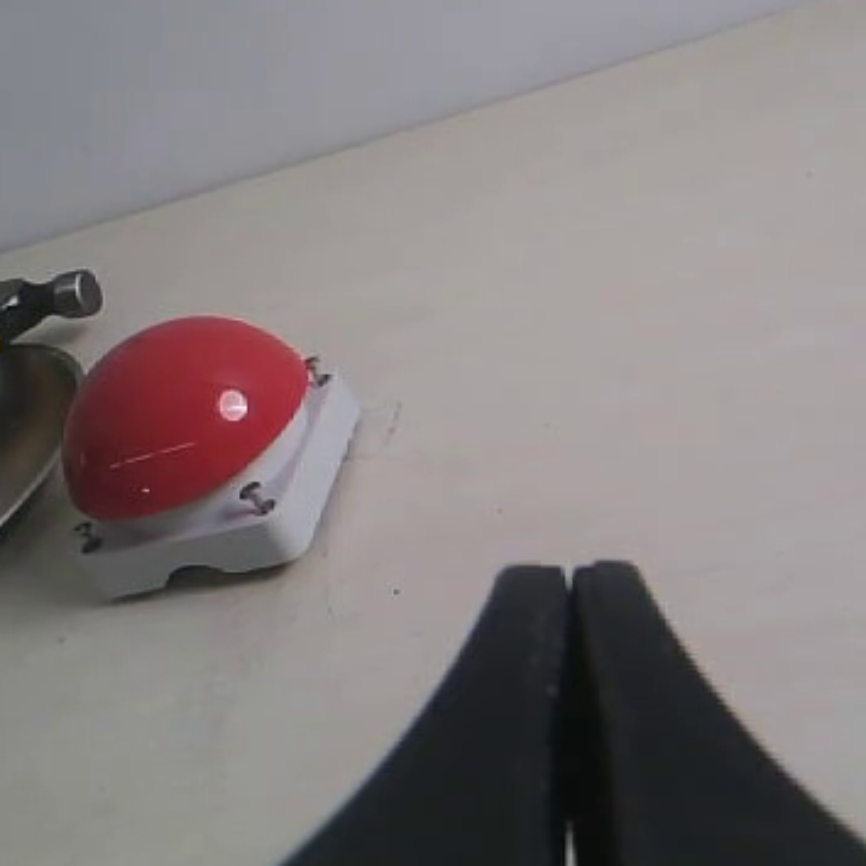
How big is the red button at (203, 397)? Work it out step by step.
Real span ≈ 8.9 cm
Edges: (65, 467), (295, 352)
Span in the image = √((295 - 65)² + (467 - 352)²) = 257 px
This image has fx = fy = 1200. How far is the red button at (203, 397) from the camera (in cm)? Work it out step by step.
Depth = focal length · real span / span in the image = 1200 · 8.9 / 257 = 41.6 cm
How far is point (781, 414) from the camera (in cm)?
40.6
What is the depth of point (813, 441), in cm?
39.0
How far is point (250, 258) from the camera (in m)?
0.649
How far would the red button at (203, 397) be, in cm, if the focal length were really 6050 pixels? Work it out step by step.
Depth = focal length · real span / span in the image = 6050 · 8.9 / 257 = 209.5 cm
